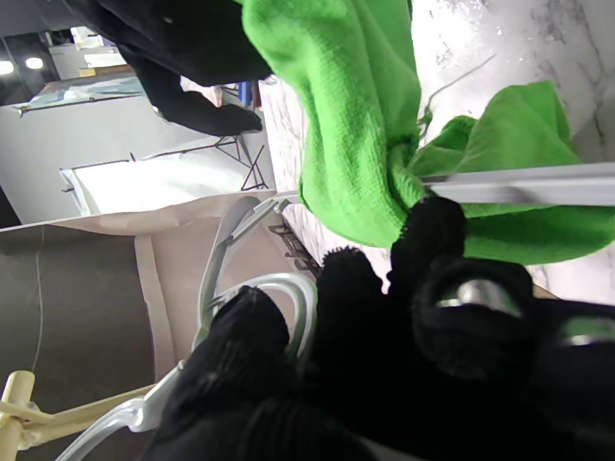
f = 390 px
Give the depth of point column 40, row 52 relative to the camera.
5047 mm or so.
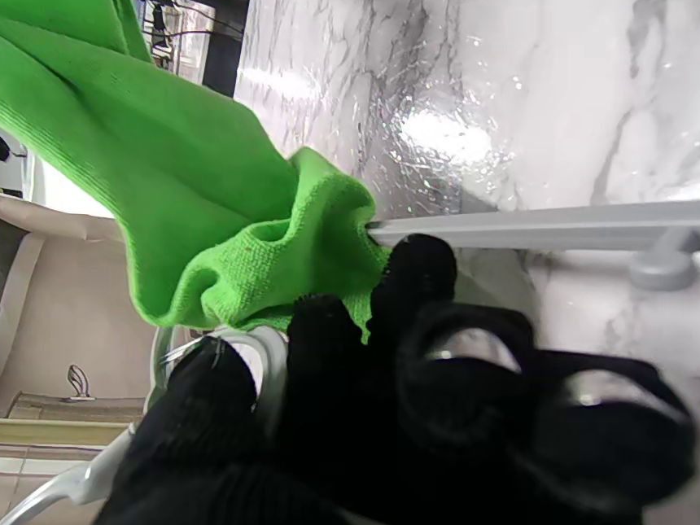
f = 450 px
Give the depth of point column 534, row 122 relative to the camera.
185 mm or so.
